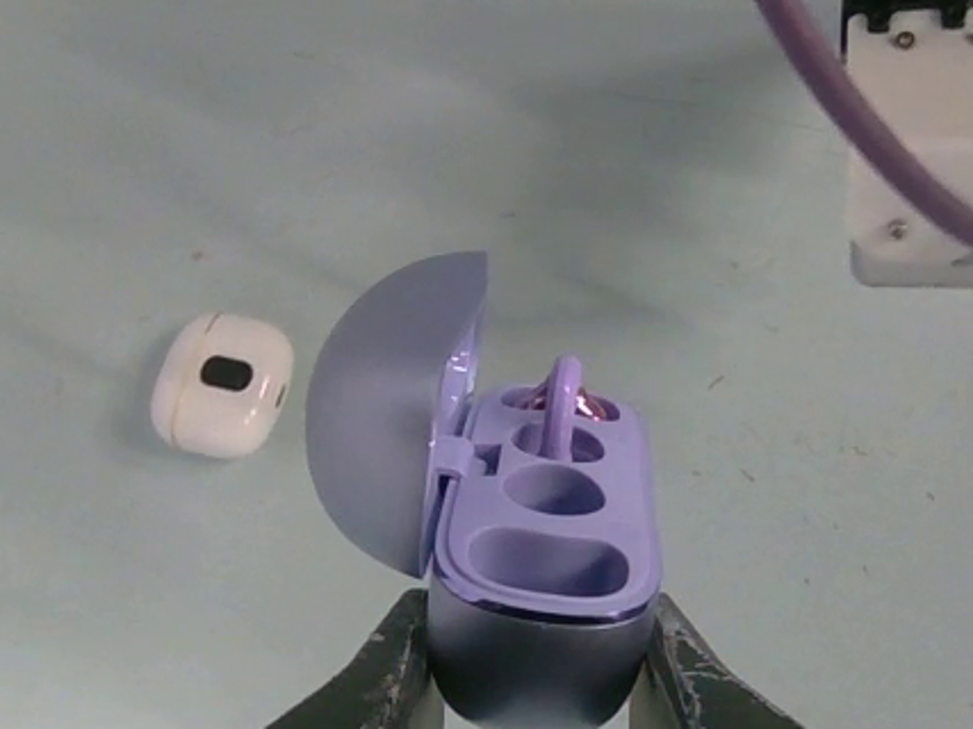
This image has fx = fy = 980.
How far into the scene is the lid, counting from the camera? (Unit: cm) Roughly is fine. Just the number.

11

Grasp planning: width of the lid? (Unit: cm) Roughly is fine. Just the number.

2

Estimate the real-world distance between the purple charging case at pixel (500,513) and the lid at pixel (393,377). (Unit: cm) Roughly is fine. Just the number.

2

